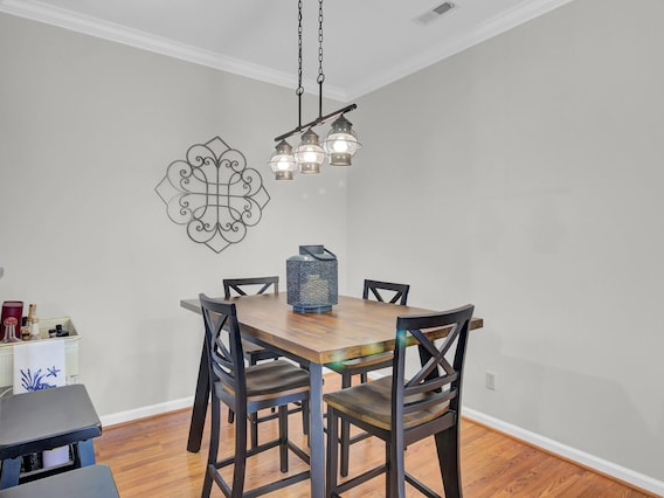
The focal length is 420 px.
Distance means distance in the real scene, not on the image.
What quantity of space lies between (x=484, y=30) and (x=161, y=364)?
3.26 meters

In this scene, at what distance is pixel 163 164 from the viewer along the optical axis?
315cm

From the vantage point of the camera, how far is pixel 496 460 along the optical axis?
2.42 metres

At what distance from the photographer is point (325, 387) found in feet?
12.0

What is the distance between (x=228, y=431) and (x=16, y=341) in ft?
4.37

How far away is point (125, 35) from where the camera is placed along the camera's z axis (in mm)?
2956

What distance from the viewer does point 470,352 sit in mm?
2951

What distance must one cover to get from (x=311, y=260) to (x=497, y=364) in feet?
4.99

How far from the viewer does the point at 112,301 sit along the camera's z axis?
296 centimetres

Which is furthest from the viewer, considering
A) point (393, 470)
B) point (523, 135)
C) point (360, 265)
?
point (360, 265)

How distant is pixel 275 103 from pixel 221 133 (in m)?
0.60

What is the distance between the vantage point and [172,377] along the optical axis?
320cm

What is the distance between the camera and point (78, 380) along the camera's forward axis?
2.81m

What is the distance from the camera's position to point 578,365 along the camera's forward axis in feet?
7.72

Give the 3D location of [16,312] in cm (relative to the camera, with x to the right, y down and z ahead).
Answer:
(-172, 35, 236)

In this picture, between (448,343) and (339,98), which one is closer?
(448,343)

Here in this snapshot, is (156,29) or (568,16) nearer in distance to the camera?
(568,16)

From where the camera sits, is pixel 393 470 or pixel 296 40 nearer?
pixel 393 470

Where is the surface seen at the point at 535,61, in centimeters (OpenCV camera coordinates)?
(125, -115, 255)

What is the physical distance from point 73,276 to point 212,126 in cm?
147

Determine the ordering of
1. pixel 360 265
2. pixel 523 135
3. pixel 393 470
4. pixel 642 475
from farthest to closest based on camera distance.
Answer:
pixel 360 265, pixel 523 135, pixel 642 475, pixel 393 470

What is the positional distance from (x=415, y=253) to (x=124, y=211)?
218 centimetres

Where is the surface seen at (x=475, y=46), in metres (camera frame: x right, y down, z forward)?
(0.99, -1.40, 2.89)
